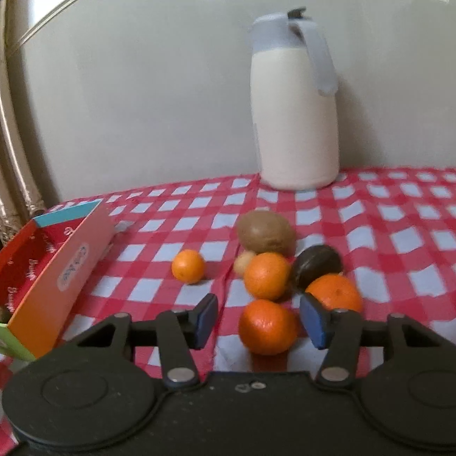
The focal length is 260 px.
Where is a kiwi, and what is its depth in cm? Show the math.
Location: (262, 232)
Opposite edges: (236, 229), (295, 235)
Span in pixels = sqrt((295 - 236)**2 + (235 - 229)**2) = 59 px
Physical span ~ 5.6 cm
Distance from the camera = focal length * physical span / span in pixels = 260 * 5.6 / 59 = 24.7 cm
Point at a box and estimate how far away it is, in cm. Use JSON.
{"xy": [54, 274], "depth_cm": 19.8}
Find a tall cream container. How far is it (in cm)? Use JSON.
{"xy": [293, 79], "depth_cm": 28.3}
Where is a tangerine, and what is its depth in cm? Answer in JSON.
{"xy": [268, 328], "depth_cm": 15.0}
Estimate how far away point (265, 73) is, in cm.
29.1
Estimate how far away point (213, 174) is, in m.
0.514
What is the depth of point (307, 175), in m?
0.354
